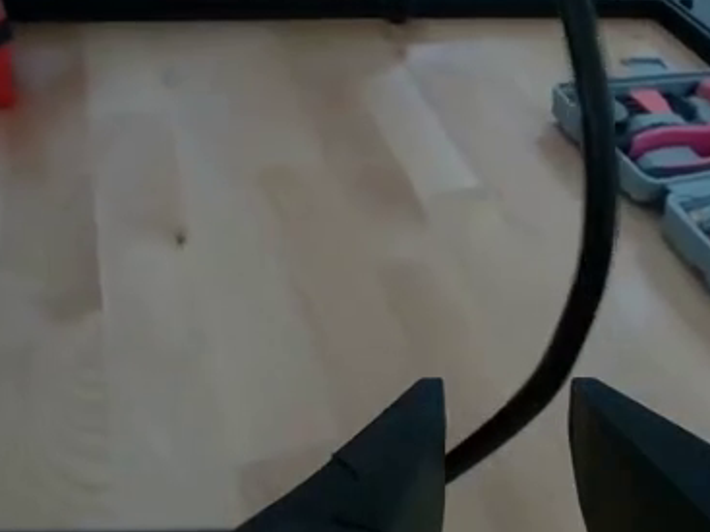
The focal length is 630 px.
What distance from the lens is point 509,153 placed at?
1.384ft

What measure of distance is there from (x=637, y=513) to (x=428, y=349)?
0.751ft

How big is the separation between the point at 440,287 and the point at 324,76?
21.9cm

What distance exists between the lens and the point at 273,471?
25.1 cm

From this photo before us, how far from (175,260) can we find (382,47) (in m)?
0.277

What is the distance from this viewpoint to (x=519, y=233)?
1.194 feet

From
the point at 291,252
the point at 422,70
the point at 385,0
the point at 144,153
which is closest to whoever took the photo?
the point at 291,252

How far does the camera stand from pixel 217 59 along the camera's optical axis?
1.566ft

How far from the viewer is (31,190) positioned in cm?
36.0

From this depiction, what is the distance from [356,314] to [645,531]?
245mm

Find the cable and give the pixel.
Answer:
(587, 235)

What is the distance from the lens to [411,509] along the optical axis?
6.5 cm

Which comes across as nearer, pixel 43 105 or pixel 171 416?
pixel 171 416

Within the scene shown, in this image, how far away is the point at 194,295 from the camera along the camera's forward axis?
31.4 centimetres

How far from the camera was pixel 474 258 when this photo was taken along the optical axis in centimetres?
34.5

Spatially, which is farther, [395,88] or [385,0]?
[385,0]

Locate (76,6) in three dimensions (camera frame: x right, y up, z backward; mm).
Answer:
(-197, 186, -492)

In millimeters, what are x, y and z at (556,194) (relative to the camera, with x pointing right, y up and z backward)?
(130, 46, -394)
